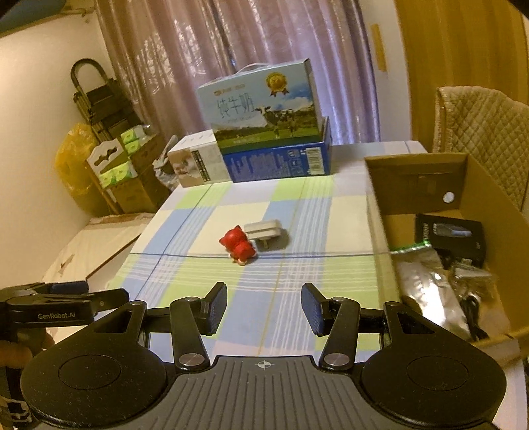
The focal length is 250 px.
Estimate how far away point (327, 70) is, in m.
1.193
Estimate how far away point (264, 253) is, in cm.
45.4
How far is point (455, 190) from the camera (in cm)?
35.7
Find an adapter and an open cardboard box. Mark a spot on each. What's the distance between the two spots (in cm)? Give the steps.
Adapter: at (264, 231), depth ≈ 43.0 cm
Open cardboard box: at (413, 185), depth ≈ 37.7 cm
Difference in the image plane ≈ 27.5 cm
Depth difference = 43.0 - 37.7 = 5.3 cm
Total distance = √(difference in the image plane² + depth difference²) = √(27.5² + 5.3²) = 28.0 cm
